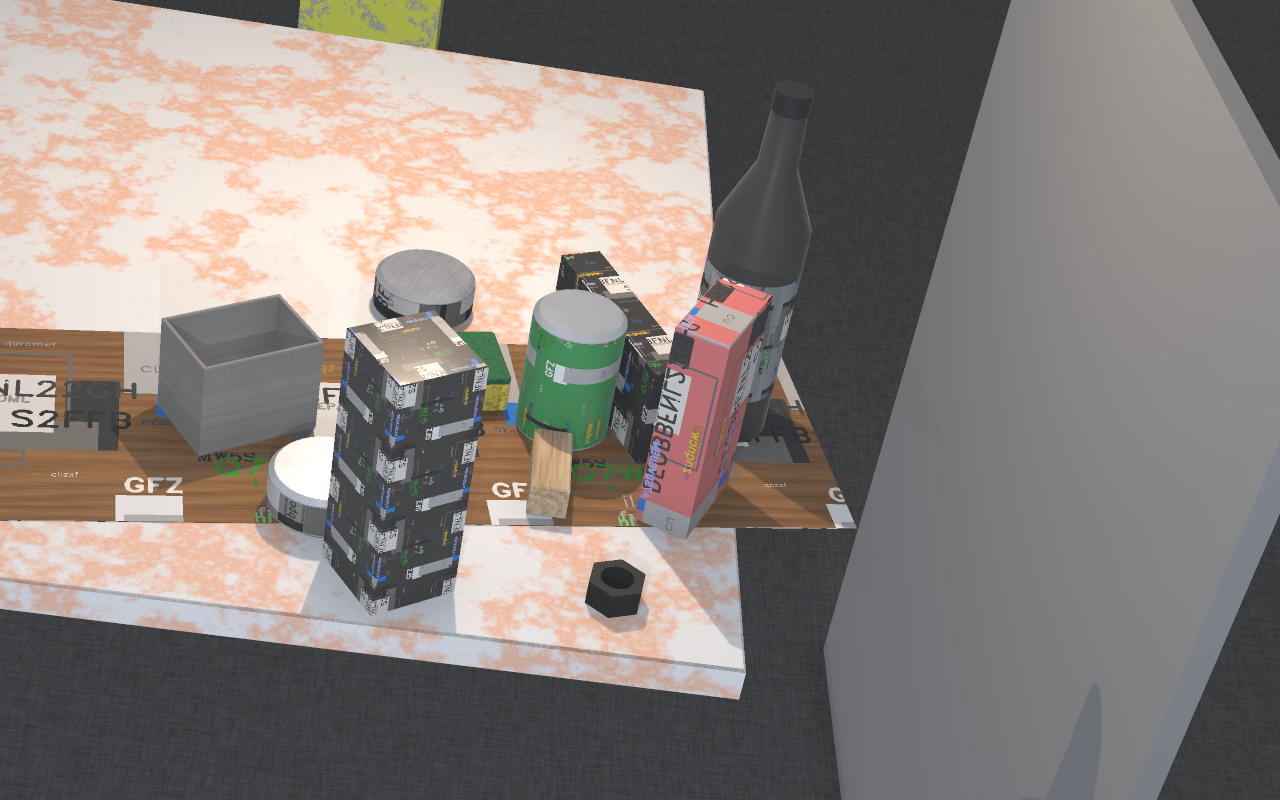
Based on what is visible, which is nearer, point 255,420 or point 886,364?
point 255,420

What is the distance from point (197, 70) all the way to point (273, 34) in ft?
0.404

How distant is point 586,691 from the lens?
256.1 cm

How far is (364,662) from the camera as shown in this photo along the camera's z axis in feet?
8.322

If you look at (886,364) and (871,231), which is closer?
(886,364)

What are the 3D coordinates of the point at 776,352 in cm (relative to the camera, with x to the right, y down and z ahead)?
(10.9, -3.8, 167.2)

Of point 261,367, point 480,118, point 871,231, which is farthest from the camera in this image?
point 871,231

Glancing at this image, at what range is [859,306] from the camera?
3.437 m

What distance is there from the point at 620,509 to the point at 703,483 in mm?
74

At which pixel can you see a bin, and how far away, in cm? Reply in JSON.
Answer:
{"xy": [239, 386], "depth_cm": 155.8}

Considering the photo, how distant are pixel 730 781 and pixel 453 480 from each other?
1143 millimetres

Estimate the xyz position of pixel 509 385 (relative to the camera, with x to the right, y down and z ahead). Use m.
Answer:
(-0.104, -0.012, 1.676)

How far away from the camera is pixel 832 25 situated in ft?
14.335

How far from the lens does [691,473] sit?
155.7 cm

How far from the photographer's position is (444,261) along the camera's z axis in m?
1.797

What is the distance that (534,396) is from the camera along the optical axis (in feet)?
5.366

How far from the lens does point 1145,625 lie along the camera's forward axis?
1.554 metres

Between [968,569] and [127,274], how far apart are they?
2.808ft

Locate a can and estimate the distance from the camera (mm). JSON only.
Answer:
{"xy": [424, 286], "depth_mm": 1758}
